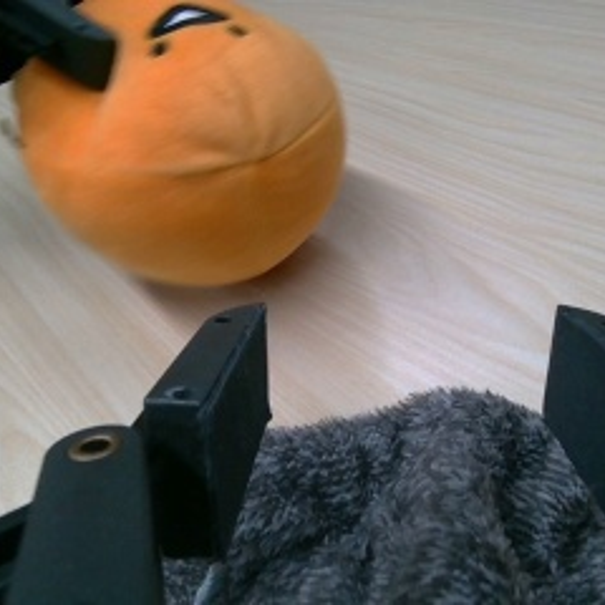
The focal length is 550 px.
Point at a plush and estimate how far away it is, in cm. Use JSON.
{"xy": [187, 162], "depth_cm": 18.8}
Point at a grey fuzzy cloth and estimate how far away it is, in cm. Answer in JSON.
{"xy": [419, 502], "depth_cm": 12.7}
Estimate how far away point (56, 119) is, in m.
0.199
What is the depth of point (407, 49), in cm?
44.0
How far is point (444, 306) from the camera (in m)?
0.232
